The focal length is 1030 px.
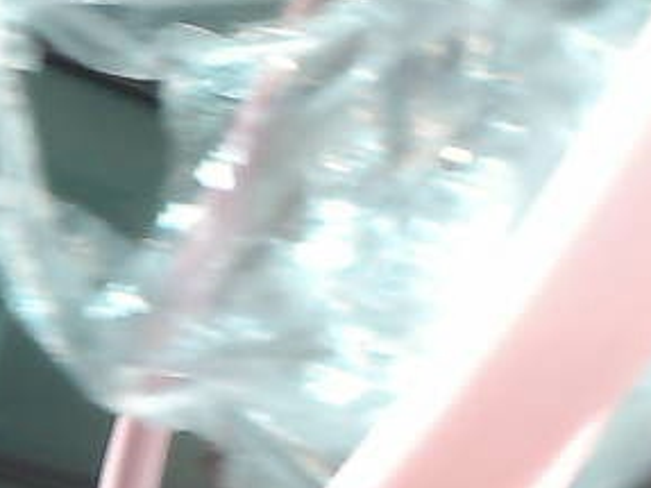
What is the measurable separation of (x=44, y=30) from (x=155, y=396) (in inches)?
3.44

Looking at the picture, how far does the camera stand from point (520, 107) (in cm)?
15.8

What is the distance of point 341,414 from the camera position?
5.94 inches

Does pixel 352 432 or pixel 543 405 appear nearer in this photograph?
pixel 543 405

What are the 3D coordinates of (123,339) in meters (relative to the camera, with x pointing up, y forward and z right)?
(-0.017, 0.192, -0.037)

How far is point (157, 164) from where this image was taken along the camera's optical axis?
9.541 ft

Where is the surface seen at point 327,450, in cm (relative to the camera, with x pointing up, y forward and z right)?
(-3.0, 15.2, 0.0)

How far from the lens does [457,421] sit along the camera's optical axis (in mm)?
82

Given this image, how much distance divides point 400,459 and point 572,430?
0.014 m

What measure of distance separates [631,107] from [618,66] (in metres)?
0.079

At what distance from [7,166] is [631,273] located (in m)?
0.151

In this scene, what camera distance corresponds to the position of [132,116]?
2899mm

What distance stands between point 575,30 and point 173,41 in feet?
0.412

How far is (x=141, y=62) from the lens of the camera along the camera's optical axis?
0.253m

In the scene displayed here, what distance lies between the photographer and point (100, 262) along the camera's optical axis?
20.7 centimetres

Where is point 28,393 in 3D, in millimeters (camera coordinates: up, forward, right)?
(-371, 2620, -734)

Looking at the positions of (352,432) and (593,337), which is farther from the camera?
(352,432)

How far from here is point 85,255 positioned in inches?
8.08

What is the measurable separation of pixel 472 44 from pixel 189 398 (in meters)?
0.078

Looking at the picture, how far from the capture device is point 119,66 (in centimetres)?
25.1
